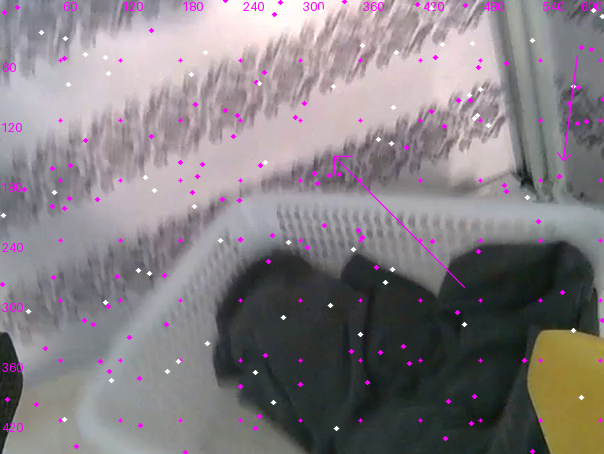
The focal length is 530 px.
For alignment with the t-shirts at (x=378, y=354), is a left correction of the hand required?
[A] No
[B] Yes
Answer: [A]
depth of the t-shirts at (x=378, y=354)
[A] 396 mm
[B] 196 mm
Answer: [A]
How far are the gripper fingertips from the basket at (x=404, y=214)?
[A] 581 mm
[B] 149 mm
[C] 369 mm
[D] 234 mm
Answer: [C]
